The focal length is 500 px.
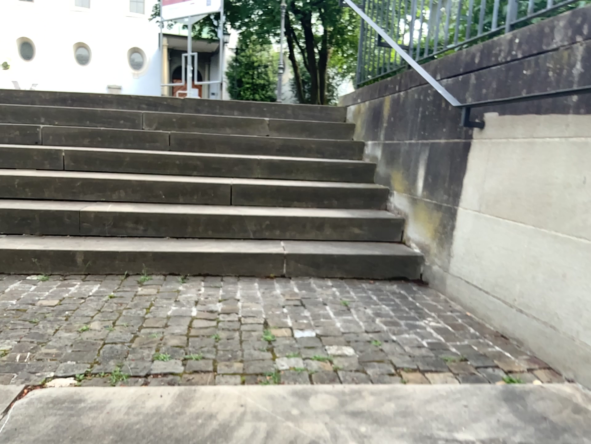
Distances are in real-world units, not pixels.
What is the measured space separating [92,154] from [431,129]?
91.3 inches

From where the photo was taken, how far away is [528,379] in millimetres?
1603

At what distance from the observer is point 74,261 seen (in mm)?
2477

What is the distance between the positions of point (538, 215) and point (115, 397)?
1.52m

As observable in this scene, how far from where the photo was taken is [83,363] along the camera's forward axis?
1566mm

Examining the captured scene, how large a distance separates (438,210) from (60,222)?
2054 mm

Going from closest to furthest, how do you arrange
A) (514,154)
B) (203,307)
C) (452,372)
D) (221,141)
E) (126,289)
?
(452,372), (514,154), (203,307), (126,289), (221,141)

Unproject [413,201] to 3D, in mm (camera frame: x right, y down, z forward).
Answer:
(717, -123, 2906)

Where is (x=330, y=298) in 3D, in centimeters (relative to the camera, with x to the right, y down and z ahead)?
(19, 37, 239)

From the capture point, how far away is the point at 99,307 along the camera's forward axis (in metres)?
2.10

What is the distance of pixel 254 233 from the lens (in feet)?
9.28

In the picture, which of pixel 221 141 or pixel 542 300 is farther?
pixel 221 141

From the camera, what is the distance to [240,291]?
2420 millimetres

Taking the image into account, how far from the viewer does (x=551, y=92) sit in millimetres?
1777

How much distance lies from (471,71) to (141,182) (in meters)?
2.05

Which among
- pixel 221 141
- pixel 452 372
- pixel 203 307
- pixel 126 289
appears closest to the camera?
pixel 452 372

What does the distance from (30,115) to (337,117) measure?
2.57m

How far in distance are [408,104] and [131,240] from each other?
1.84 m

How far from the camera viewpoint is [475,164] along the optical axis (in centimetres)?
224

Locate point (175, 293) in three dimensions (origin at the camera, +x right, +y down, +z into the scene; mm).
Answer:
(-541, 335, 2332)

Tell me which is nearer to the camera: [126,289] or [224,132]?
[126,289]

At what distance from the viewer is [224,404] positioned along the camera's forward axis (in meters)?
1.35
